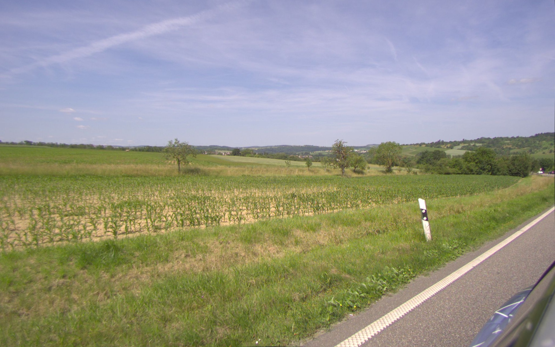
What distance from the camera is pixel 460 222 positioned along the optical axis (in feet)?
26.6

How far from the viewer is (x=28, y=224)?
24.2 ft

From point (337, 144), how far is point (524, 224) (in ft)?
139

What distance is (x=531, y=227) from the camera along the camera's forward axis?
7.82 metres

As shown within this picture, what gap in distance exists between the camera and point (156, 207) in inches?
453

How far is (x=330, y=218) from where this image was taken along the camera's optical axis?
30.5ft

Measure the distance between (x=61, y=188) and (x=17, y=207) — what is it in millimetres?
5193

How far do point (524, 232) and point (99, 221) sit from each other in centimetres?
1174

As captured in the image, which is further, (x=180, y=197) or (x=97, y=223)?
(x=180, y=197)

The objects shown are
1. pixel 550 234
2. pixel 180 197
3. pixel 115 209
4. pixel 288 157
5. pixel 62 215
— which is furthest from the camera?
pixel 288 157

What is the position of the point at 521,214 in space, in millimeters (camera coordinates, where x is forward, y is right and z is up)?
(9824, 8473, -1442)

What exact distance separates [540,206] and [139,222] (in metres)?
15.9

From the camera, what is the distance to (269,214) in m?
10.1

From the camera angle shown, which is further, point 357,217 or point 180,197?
point 180,197

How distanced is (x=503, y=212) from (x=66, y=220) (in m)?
14.8

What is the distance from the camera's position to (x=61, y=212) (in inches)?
387

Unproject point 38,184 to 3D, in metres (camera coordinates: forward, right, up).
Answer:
(17.05, -13.98, -0.83)

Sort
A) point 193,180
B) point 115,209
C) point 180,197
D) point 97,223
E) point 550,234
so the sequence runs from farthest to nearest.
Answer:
1. point 193,180
2. point 180,197
3. point 115,209
4. point 97,223
5. point 550,234

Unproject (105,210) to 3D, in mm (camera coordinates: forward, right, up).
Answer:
(9644, -5649, -1294)

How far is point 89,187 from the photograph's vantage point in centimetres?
1659

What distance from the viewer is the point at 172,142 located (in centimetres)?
3886

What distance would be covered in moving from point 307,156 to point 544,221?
2274 inches

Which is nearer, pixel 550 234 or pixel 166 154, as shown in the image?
pixel 550 234
